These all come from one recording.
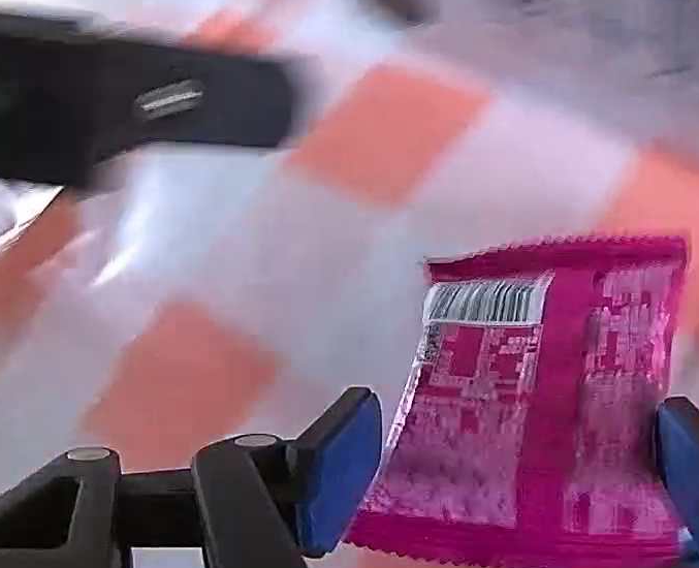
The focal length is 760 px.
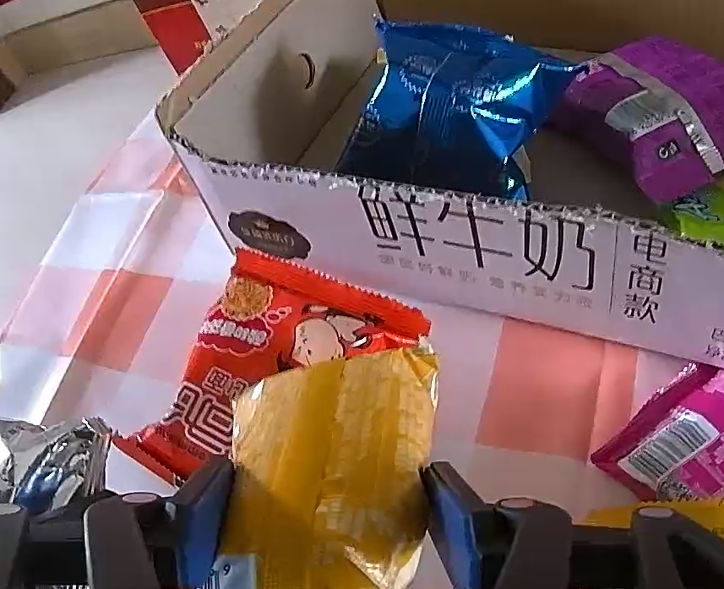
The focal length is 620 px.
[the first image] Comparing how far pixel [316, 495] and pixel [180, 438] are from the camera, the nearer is pixel [316, 495].
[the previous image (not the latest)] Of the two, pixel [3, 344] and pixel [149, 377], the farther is pixel [3, 344].
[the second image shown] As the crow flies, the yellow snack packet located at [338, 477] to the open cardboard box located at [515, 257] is 0.111 meters.
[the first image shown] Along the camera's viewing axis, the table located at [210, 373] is 0.226 meters out.
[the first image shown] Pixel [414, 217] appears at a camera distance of 0.229 meters.
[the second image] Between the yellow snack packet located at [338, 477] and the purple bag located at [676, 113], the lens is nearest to the yellow snack packet.
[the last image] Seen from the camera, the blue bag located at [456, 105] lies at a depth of 0.220 meters.
